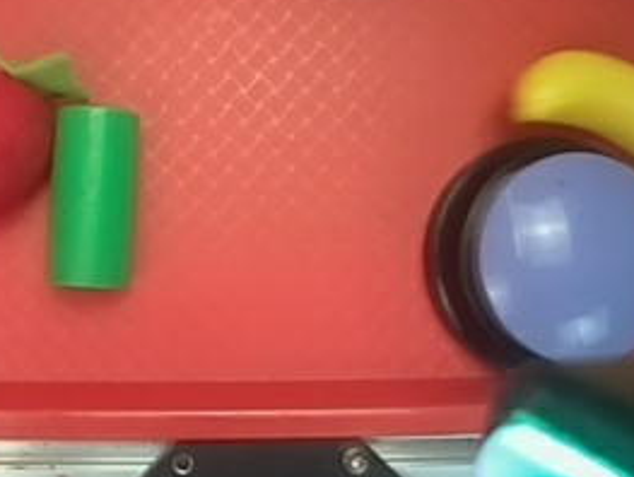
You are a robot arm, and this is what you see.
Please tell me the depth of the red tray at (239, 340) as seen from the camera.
11.4 inches.
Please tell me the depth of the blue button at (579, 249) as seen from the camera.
10.7 inches.
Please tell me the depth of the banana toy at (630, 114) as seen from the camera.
11.7 inches.
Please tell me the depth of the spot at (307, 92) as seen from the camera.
11.8 inches.
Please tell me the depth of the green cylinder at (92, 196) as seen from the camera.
10.1 inches.
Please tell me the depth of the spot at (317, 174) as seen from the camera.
11.7 inches.
